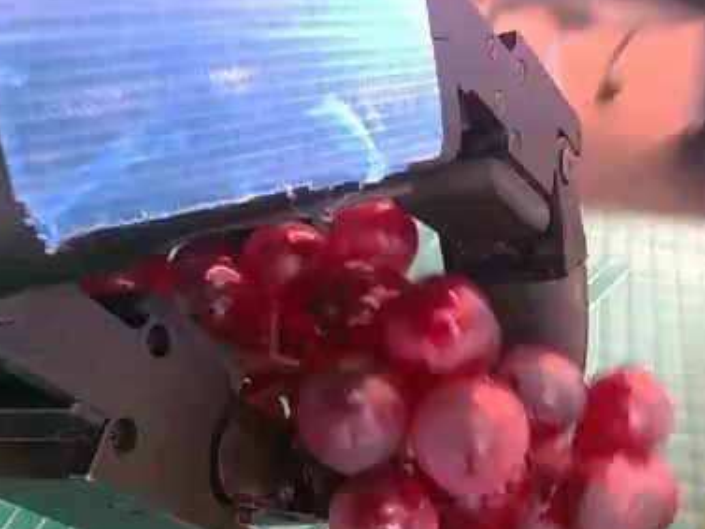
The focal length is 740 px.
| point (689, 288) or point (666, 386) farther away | point (689, 288) |
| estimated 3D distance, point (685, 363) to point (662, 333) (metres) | 0.018 |
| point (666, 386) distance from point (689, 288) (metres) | 0.062 |
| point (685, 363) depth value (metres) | 0.255 |
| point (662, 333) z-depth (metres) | 0.270 |
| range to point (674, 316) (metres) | 0.276 |
